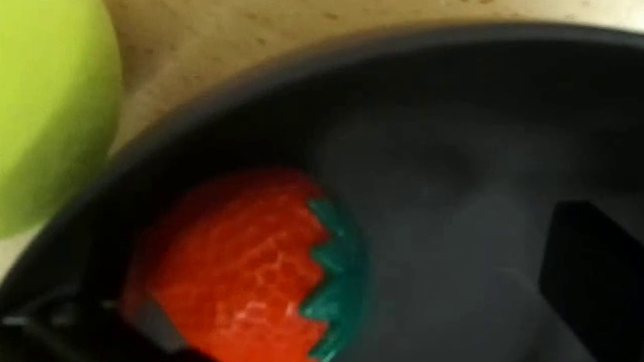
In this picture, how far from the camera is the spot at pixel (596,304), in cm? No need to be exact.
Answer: 14cm.
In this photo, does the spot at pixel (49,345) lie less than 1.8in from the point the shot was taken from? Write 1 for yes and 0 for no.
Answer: 0
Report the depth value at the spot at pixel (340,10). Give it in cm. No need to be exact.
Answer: 16cm.
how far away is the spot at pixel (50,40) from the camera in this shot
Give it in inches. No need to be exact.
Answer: 4in.
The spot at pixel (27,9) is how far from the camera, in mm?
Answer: 109mm.
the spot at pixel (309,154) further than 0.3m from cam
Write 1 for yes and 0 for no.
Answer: 0
